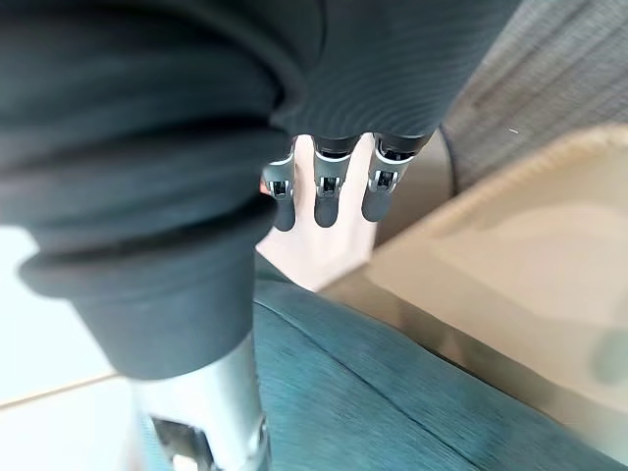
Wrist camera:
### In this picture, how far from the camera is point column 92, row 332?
6.1 cm

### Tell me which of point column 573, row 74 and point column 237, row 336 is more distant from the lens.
point column 573, row 74

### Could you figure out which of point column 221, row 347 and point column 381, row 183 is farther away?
point column 381, row 183

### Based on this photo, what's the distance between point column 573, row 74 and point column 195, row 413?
65.5 cm

